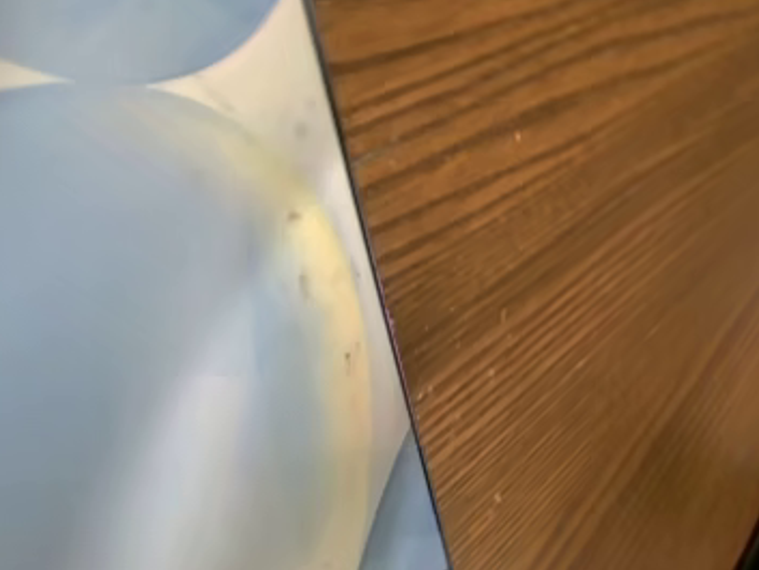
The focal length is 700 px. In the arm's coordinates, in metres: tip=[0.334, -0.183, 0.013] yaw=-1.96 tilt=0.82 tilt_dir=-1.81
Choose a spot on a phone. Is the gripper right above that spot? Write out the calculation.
Phone: pixel (89, 409)
Spot straight below the gripper: (313, 373)
Error right in the picture: about -0.035 m
Error up in the picture: about 0.013 m (measured in the arm's xy plane; from this camera angle, the point appears below the landing spot)
Picture right, in the arm's axes = (cos(yaw), sin(yaw)) = (cos(-1.96), sin(-1.96)) = (-0.379, -0.925)
Picture up, in the arm's axes = (-sin(yaw), cos(yaw)) = (0.925, -0.379)
Move = error right * picture right + error up * picture up = -0.035 * (-0.379, -0.925) + 0.013 * (0.925, -0.379) = (0.025, 0.027) m
Target = tip + move = (0.334, -0.183) + (0.025, 0.027) = (0.359, -0.156) m
Length of the move = sqrt(0.025^2 + 0.027^2) = 0.037 m
Lined up (within 0.02 m)? 0.037 >= 0.02, so no
